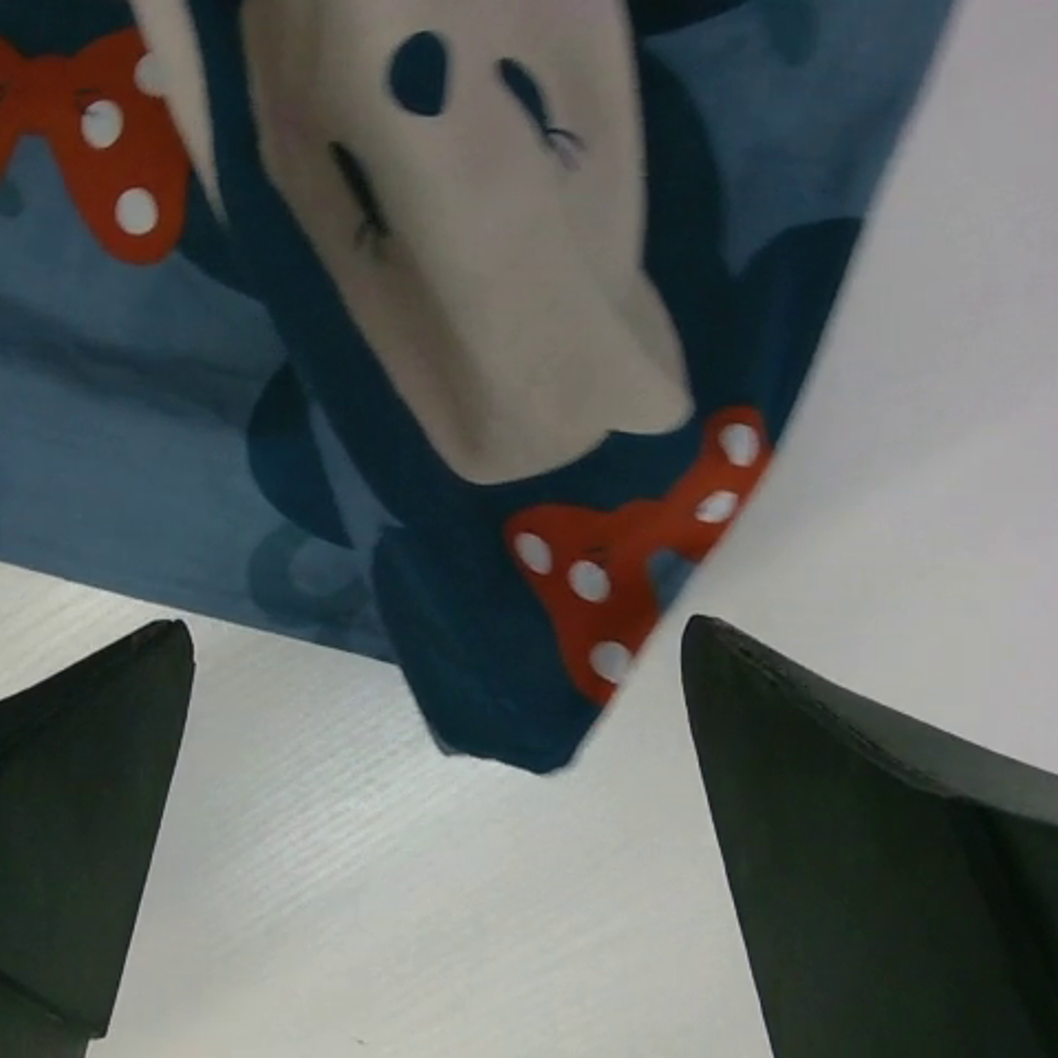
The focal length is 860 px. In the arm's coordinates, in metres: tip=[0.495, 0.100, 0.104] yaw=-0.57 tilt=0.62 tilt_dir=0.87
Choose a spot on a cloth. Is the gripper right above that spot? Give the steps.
Cloth: pixel (408, 362)
Going straight down, the gripper lands at: (421, 583)
Error right in the image ≈ -0.002 m
Error up in the image ≈ 0.045 m
Image right, in the arm's axes = (cos(yaw), sin(yaw)) = (cos(-0.57), sin(-0.57)) = (0.842, -0.540)
Image up, in the arm's axes = (-sin(yaw), cos(yaw)) = (0.540, 0.842)
Move = error right × image right + error up × image up = -0.002 × (0.842, -0.540) + 0.045 × (0.540, 0.842) = (0.023, 0.039) m
Target = tip + move = (0.495, 0.100) + (0.023, 0.039) = (0.518, 0.139) m
Distance to move = √(0.023² + 0.039²) = 0.045 m
Lined up (within 0.02 m)? 0.045 ≥ 0.02, so no
